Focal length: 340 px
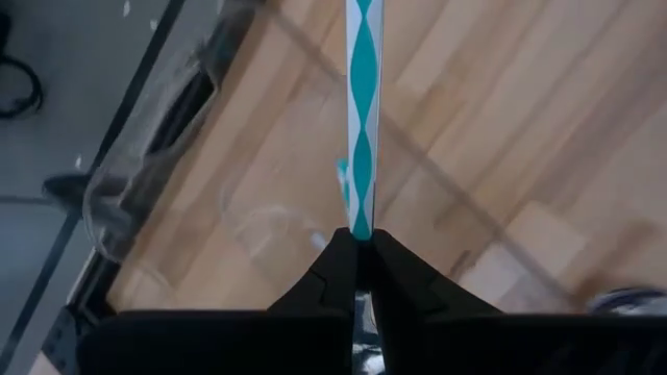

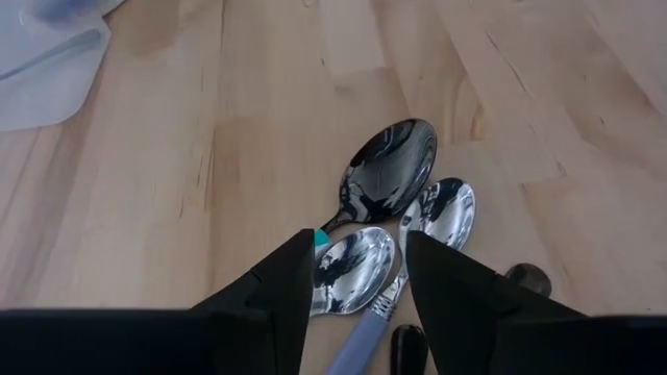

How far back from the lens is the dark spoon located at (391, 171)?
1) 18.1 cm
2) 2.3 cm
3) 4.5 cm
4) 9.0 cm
1
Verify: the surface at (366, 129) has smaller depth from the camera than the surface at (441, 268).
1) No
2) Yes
1
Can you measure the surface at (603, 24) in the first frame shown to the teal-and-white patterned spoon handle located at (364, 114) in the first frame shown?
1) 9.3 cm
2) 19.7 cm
2
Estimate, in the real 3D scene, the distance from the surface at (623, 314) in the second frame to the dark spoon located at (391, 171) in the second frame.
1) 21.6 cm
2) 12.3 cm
2
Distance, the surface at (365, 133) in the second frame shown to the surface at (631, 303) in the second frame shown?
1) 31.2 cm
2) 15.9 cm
2
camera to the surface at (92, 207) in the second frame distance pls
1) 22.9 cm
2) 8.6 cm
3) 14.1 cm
1
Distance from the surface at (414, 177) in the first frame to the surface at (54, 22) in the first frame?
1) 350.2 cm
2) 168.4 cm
2
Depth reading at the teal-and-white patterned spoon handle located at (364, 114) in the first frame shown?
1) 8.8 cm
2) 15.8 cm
1
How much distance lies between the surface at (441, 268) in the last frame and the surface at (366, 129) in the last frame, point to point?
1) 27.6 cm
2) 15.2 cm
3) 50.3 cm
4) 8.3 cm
2
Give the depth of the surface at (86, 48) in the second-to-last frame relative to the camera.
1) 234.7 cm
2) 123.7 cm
2
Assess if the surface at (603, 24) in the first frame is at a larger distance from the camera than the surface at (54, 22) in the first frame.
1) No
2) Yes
1
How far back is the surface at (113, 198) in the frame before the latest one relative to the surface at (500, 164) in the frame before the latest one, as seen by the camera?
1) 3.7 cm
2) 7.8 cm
2
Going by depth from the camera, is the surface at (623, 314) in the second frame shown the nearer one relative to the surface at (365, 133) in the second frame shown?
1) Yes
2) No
1
